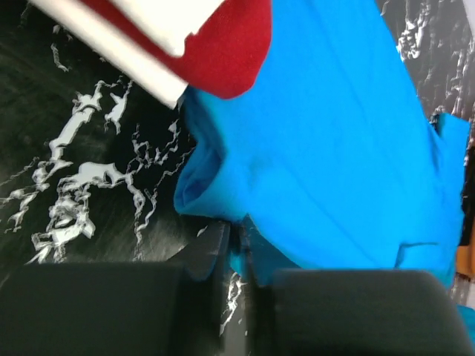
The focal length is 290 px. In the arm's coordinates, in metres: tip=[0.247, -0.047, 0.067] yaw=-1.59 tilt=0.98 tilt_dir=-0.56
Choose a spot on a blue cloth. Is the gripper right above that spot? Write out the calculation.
Blue cloth: at (329, 152)
Spot straight below the gripper: (181, 203)
Offset right in the picture ≈ 0.164 m
Offset up in the picture ≈ 0.039 m
Picture right, in the arm's axes = (cos(yaw), sin(yaw)) = (cos(-1.59), sin(-1.59)) = (-0.019, -1.000)
Picture up, in the arm's axes = (-sin(yaw), cos(yaw)) = (1.000, -0.019)
Move = offset right × picture right + offset up × picture up = 0.164 × (-0.019, -1.000) + 0.039 × (1.000, -0.019) = (0.036, -0.165) m
Target = tip + move = (0.247, -0.047) + (0.036, -0.165) = (0.283, -0.212) m
Length of the move = √(0.036² + (-0.165)²) = 0.169 m
Lined up (within 0.02 m)? 0.169 ≥ 0.02, so no
